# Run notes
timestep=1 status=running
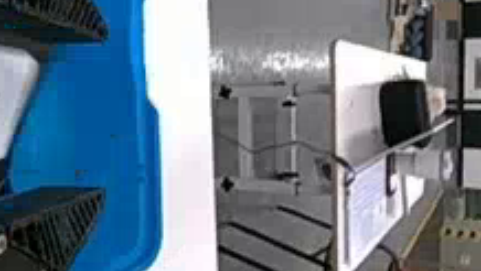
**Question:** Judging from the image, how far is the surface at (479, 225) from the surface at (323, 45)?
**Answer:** 6.09 metres.

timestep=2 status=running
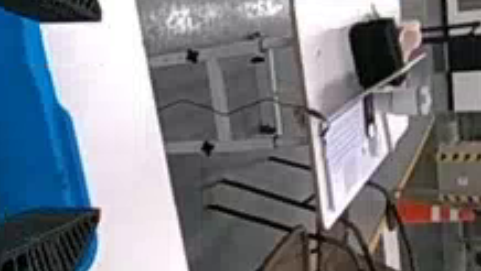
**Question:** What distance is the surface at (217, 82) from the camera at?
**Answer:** 1.40 metres.

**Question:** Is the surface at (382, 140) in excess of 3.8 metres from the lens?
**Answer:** No.

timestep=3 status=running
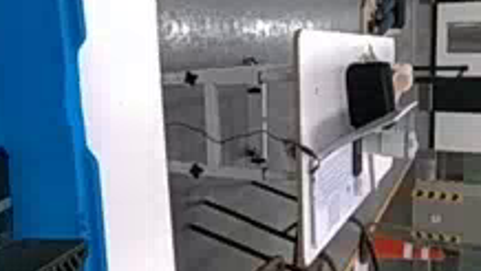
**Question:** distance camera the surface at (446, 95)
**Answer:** 9.46 metres.

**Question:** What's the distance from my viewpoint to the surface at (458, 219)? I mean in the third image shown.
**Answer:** 7.69 metres.

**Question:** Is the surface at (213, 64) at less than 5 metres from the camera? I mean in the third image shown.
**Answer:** Yes.

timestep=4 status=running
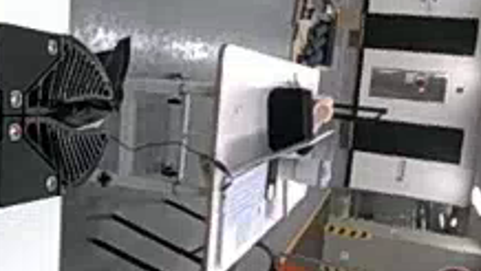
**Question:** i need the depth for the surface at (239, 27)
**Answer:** 3.29 metres.

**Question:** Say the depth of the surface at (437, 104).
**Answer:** 9.51 metres.

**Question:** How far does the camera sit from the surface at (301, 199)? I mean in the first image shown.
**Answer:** 2.74 metres.

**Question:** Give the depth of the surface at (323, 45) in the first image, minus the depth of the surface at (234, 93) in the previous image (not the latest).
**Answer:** 0.71 metres.

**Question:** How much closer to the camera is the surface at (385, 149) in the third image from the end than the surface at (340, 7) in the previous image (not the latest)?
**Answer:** 2.11 metres.

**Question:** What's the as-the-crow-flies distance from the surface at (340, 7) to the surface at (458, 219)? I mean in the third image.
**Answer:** 5.30 metres.

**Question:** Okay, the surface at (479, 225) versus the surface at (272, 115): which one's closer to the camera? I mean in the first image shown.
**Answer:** The surface at (272, 115).

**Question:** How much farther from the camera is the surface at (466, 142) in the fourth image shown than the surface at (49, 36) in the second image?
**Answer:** 8.90 metres.

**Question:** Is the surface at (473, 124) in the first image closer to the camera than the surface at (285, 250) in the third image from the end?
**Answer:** No.

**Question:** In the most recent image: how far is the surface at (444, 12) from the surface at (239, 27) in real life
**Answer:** 7.46 metres.

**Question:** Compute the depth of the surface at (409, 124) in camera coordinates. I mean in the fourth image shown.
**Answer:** 9.75 metres.

